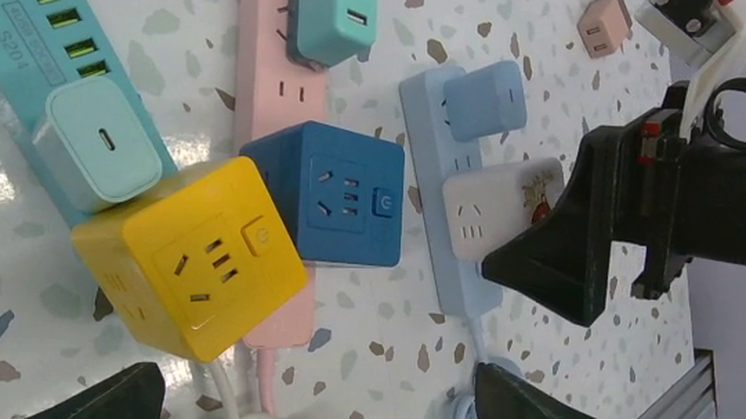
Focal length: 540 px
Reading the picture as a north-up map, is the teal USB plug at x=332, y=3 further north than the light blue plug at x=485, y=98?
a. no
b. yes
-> b
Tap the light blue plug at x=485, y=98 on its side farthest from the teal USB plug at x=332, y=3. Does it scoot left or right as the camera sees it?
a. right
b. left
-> b
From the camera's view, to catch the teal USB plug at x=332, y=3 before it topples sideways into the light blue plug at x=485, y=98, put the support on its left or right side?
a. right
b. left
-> a
